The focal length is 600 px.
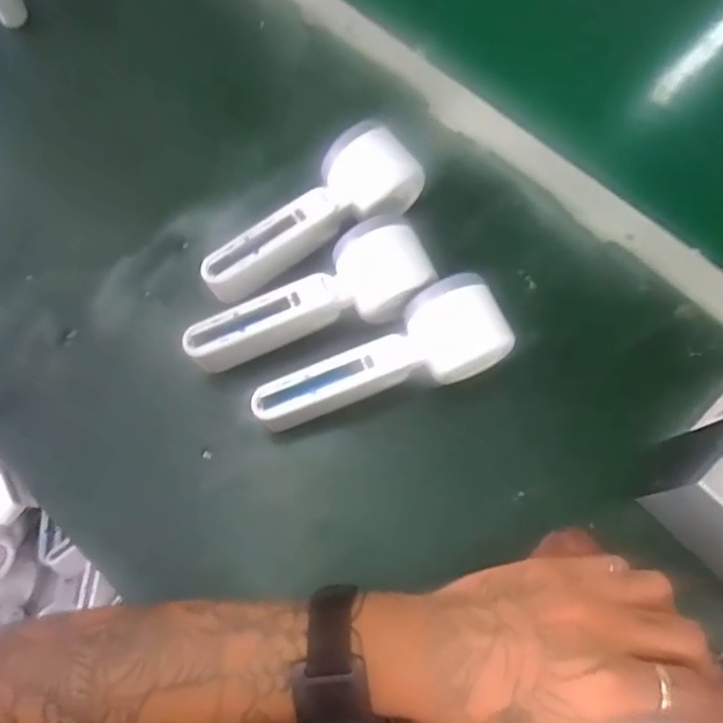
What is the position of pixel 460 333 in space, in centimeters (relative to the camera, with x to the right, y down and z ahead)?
(6.3, -1.8, 37.6)

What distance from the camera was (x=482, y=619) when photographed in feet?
0.933

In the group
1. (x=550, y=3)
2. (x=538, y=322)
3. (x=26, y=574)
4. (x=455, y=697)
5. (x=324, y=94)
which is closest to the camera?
(x=455, y=697)

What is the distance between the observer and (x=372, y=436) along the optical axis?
0.391 metres

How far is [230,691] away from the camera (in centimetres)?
28.0

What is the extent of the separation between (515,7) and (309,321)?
678 millimetres

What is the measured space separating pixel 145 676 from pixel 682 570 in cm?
32.1

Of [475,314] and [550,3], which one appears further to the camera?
[550,3]

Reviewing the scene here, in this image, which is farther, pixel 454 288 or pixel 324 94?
pixel 324 94

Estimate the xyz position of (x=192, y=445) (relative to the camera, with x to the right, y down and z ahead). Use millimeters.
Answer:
(-111, 56, 393)

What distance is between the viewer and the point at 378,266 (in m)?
0.381

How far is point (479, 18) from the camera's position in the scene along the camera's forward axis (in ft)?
2.720

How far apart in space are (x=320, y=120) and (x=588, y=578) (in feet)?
1.261

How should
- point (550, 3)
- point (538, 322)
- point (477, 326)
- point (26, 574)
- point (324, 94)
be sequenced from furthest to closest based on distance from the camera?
1. point (550, 3)
2. point (26, 574)
3. point (324, 94)
4. point (538, 322)
5. point (477, 326)

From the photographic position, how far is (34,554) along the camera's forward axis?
67.9 centimetres

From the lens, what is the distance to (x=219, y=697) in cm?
28.0

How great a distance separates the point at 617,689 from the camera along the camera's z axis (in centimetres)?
25.5

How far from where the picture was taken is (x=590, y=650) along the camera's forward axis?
262mm

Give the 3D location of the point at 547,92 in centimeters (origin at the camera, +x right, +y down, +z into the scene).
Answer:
(27.0, -39.2, 86.6)

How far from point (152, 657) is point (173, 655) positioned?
10mm

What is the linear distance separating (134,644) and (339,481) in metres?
0.147

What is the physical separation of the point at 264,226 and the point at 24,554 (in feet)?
1.711

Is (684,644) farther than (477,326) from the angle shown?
No
